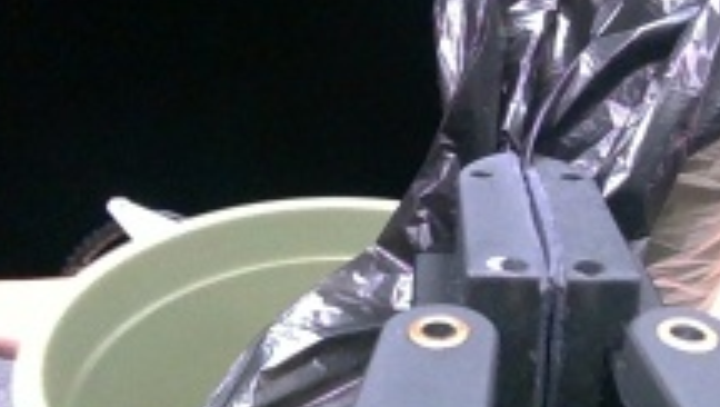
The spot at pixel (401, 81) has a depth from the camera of 1.35 metres.
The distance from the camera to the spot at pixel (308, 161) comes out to 1.37 metres.
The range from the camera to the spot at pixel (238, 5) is 1.22 metres.
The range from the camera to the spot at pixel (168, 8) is 1.20 metres.
